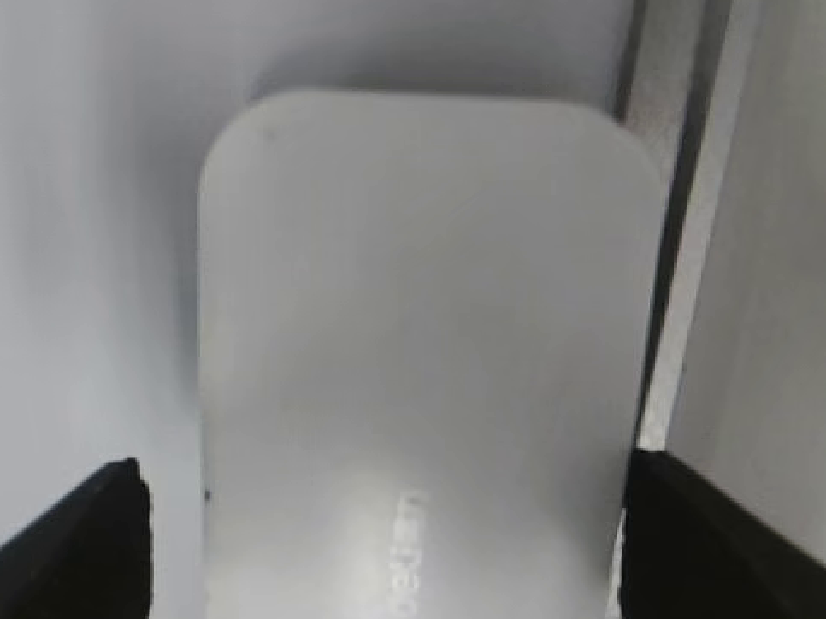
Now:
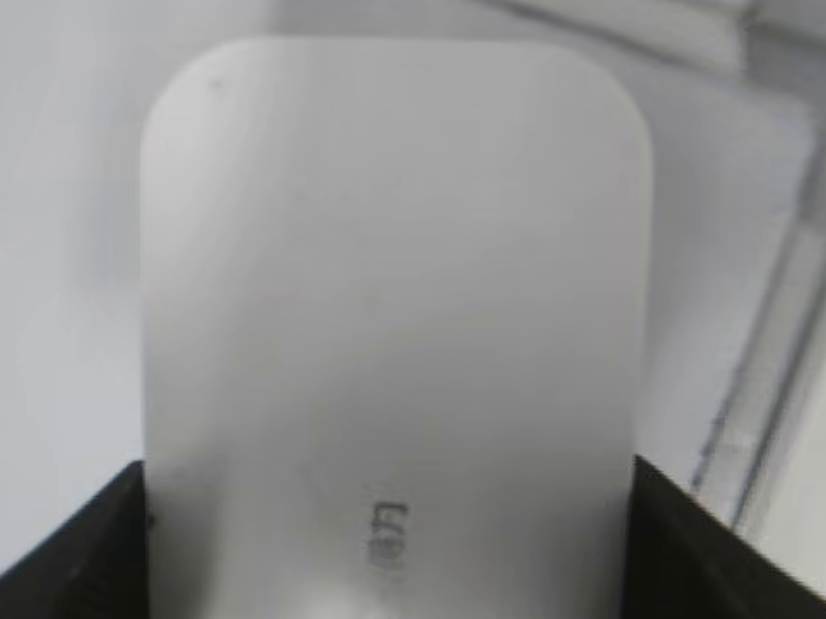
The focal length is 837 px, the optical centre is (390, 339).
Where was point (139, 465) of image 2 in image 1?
on the gripper
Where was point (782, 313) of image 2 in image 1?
out of view
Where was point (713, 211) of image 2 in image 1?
out of view
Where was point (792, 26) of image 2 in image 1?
out of view
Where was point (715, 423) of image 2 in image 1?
out of view
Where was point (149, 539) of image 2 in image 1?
on the gripper
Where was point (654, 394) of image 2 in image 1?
out of view
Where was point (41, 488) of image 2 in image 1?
out of view
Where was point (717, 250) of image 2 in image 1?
out of view
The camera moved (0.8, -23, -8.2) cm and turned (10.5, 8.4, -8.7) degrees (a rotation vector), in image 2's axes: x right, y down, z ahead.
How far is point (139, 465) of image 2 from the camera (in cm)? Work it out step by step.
In image 1: it moves with the camera, so can't triangulate
Depth by eye ≈ 11.3 cm
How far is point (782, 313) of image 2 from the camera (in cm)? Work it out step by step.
In image 1: out of view, so can't triangulate
Depth by eye ≈ 18.5 cm
